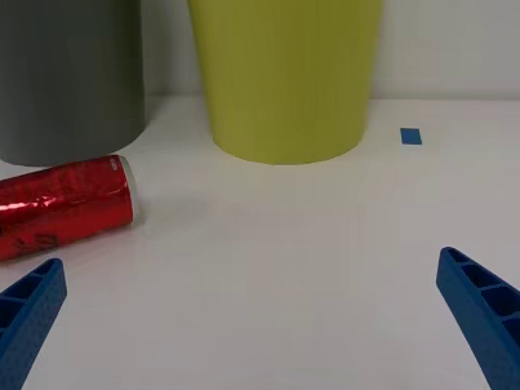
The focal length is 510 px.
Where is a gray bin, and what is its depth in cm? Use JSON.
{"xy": [53, 31], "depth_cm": 42.4}
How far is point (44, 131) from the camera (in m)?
0.465
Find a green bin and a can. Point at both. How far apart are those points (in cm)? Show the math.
Green bin: pixel (285, 23), depth: about 40.2 cm
Can: pixel (53, 207), depth: about 34.0 cm
Difference across the image: about 21.0 cm
Depth difference = 40.2 - 34.0 = 6.2 cm
Distance = sqrt(difference across the image^2 + depth difference^2) = sqrt(21.0^2 + 6.2^2) = 21.9 cm
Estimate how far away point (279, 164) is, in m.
0.463
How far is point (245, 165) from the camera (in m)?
0.465
